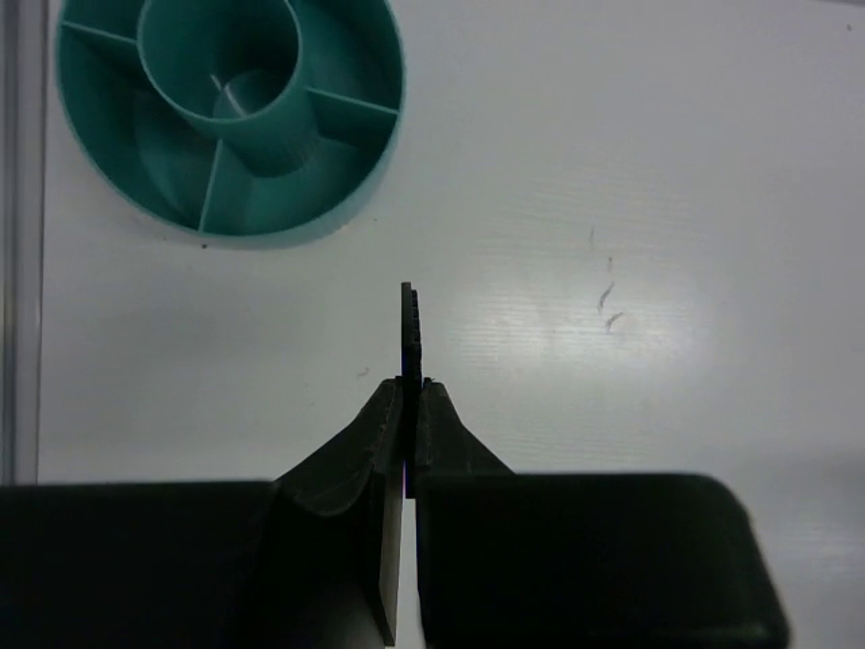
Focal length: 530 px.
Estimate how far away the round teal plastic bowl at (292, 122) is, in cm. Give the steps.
True span ≈ 14.2 cm
Edges: (69, 118), (399, 118)
Span in pixels = 399 − 69 = 330 px
Distance from the camera = focal length × true span / span in pixels = 530 × 14.2 / 330 = 22.8 cm
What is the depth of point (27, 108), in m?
0.313
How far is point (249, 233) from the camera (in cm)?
30.2
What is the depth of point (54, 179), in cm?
30.8
